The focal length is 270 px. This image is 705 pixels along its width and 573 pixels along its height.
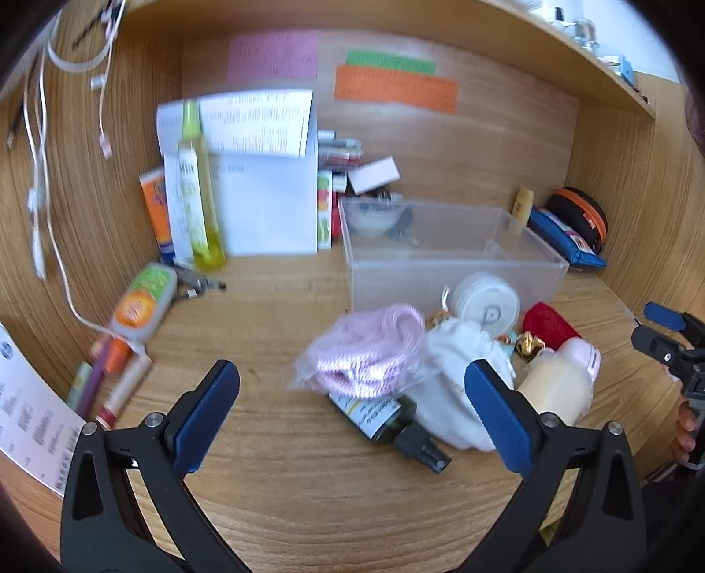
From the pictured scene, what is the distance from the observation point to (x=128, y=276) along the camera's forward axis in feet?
0.817

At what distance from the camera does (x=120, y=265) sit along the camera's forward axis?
232 millimetres

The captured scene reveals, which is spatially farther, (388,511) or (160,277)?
(160,277)

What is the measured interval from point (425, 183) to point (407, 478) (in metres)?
0.452

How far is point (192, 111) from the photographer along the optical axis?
217mm

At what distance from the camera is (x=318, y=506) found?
0.413 feet

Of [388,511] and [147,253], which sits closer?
[388,511]

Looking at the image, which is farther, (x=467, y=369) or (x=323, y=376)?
(x=323, y=376)

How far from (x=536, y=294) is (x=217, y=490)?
1.184 feet

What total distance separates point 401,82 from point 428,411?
454mm

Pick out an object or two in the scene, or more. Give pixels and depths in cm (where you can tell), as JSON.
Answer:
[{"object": "small bowl", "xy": [375, 216], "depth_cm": 37.2}, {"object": "clear plastic bin", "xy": [445, 269]}, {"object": "cream bottle", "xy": [555, 388], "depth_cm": 14.8}, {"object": "white cloth", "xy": [458, 351], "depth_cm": 17.8}, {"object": "wooden desk", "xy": [283, 481], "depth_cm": 13.8}, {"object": "dark spray bottle", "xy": [387, 419], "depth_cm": 14.4}]

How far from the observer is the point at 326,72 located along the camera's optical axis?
0.328 metres

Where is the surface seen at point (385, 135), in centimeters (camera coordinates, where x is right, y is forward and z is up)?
(5.5, 40.1, 25.0)

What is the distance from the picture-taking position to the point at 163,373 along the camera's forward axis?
0.626 ft

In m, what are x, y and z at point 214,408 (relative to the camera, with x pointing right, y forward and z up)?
(-0.049, 0.079, -0.044)

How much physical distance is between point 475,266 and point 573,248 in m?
0.291

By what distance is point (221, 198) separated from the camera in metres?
0.314

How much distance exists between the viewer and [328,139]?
0.345m
